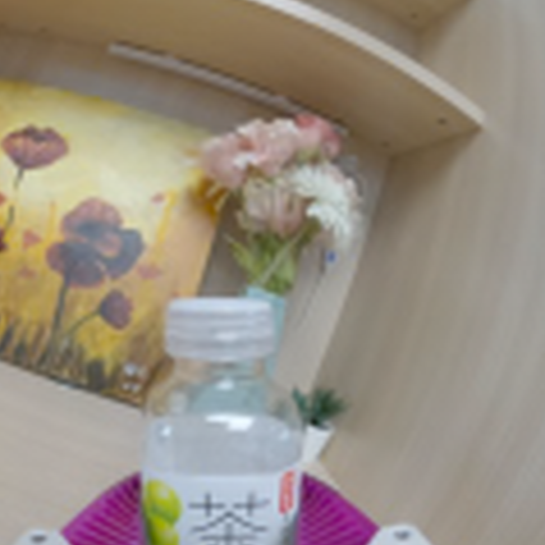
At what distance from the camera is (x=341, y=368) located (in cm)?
59.0

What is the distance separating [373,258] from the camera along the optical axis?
0.62m

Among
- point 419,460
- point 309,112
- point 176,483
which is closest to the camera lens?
point 176,483

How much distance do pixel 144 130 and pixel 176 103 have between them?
0.281 ft

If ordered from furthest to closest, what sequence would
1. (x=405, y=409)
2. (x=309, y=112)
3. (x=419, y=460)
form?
(x=309, y=112) → (x=405, y=409) → (x=419, y=460)

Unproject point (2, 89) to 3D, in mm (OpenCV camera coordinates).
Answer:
(-403, -305, 472)

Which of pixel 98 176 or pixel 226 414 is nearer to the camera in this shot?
pixel 226 414

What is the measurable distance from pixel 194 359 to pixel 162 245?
0.42m

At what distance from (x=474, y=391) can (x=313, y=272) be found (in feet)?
1.14

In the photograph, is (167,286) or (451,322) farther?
(167,286)

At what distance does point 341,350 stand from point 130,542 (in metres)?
0.55

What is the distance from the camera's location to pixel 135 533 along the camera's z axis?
3.59 inches

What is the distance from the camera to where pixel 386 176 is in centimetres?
65.6

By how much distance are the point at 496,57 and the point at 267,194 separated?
38.7 cm

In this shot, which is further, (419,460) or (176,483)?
(419,460)

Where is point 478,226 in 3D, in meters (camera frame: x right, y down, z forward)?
(0.232, -0.056, 0.403)

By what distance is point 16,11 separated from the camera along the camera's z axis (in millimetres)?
417

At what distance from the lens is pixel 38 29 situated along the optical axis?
0.48m

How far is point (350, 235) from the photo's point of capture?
1.447 feet

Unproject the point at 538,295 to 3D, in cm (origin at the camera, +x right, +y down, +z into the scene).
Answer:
(23.8, 1.2, 29.4)

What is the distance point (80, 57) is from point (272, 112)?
0.33 metres

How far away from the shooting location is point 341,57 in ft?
1.39

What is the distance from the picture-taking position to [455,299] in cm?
40.6
